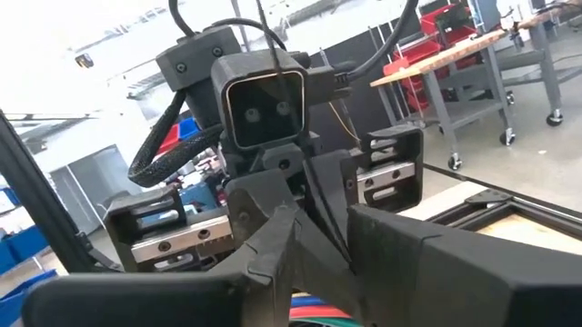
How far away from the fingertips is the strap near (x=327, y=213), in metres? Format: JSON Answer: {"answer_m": 0.027}
